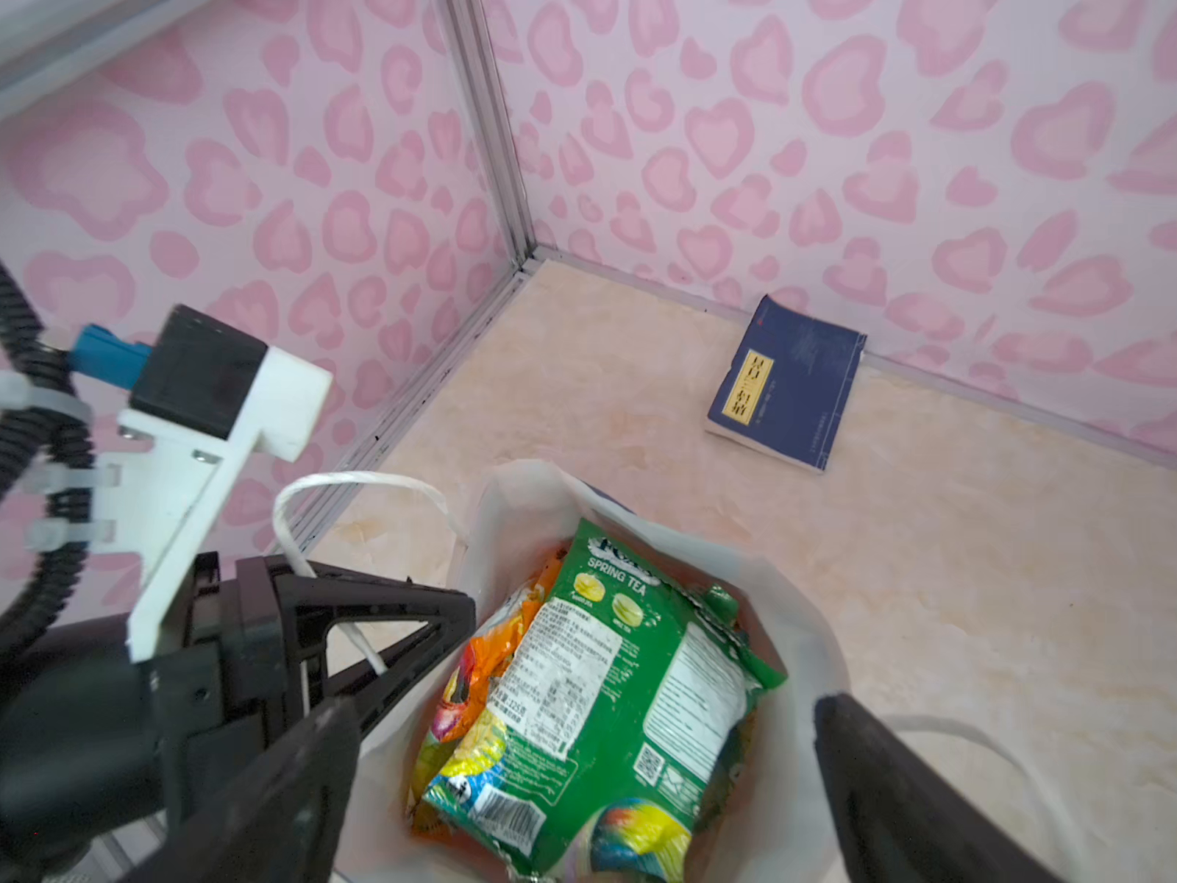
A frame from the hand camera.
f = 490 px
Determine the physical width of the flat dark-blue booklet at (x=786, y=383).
That'd be about 0.129 m.
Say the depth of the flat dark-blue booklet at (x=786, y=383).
Roughly 0.555 m.
